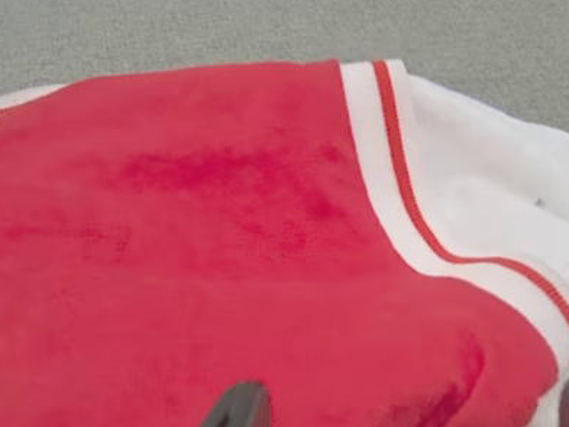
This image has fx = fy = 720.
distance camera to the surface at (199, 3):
33.5 cm.
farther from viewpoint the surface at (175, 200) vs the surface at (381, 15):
The surface at (381, 15).
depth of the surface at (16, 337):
16.9 cm.
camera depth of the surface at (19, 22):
33.4 cm.
